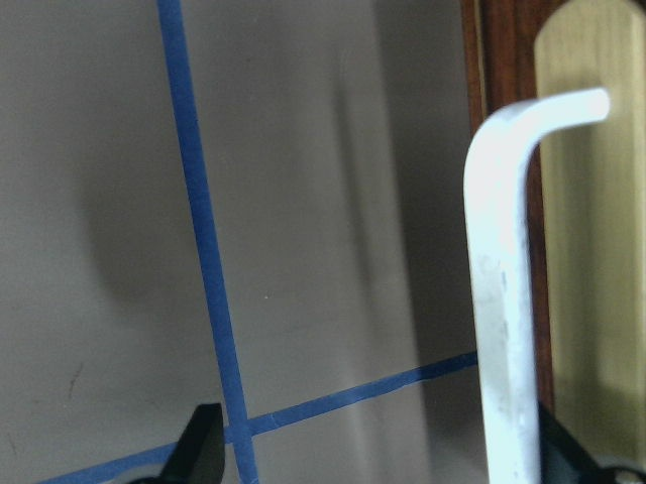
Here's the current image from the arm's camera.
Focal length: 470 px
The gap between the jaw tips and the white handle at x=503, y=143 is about 98mm.
